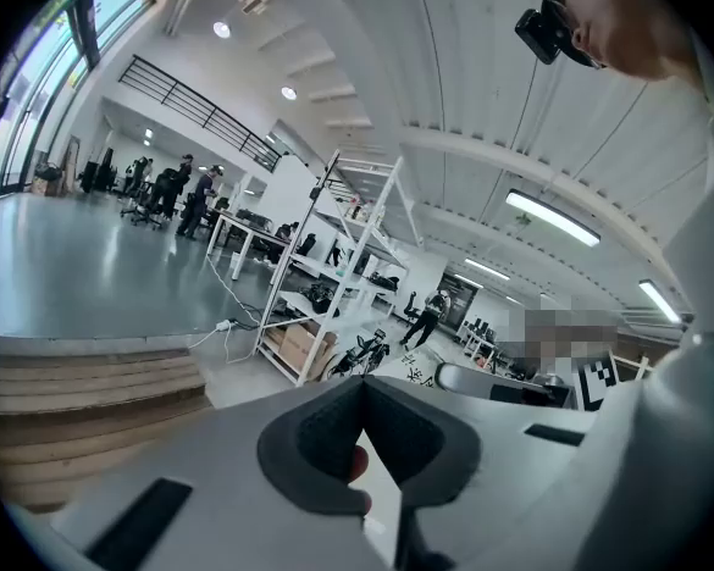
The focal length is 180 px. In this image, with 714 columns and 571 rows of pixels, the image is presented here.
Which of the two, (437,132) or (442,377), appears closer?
(442,377)

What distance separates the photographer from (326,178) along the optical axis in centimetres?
140.2

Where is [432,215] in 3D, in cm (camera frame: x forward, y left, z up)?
(347.0, -154.0, 143.6)

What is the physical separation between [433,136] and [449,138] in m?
0.178

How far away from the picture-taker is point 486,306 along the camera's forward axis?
17.145 ft

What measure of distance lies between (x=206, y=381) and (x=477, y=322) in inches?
259.86

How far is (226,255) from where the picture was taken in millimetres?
3091

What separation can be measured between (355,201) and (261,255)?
429.2 centimetres

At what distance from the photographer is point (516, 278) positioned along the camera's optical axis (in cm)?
431.1

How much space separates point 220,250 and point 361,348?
135.59 inches

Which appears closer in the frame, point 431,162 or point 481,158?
point 481,158

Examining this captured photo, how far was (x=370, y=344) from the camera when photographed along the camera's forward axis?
79.75 inches

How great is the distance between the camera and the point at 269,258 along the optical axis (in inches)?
172.50

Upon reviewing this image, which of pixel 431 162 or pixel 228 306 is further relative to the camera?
pixel 431 162

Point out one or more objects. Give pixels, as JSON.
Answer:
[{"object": "ceiling", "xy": [453, 89]}]

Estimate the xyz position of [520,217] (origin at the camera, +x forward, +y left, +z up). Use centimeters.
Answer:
(173.1, -199.0, 83.2)

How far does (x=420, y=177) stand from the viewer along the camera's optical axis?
2693mm

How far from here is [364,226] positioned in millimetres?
1270
